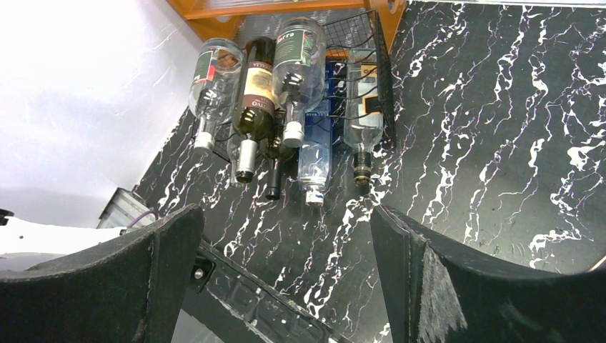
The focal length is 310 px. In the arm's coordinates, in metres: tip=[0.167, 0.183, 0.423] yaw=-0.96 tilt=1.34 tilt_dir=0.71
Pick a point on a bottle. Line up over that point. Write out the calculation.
Bottle: pixel (299, 61)
Where the gripper would land: (401, 286)
Gap right in the picture ≈ -0.085 m
Gap up in the picture ≈ 0.333 m
Picture right, in the arm's axes = (cos(yaw), sin(yaw)) = (cos(-0.96), sin(-0.96)) = (0.574, -0.819)
Picture up, in the arm's axes = (-sin(yaw), cos(yaw)) = (0.819, 0.574)
Move = gap right × picture right + gap up × picture up = -0.085 × (0.574, -0.819) + 0.333 × (0.819, 0.574) = (0.224, 0.261) m
Goal = tip + move = (0.167, 0.183) + (0.224, 0.261) = (0.391, 0.444) m
Distance to move = √(0.224² + 0.261²) = 0.344 m
Lined up before the move (within 0.02 m)? 0.344 ≥ 0.02, so no
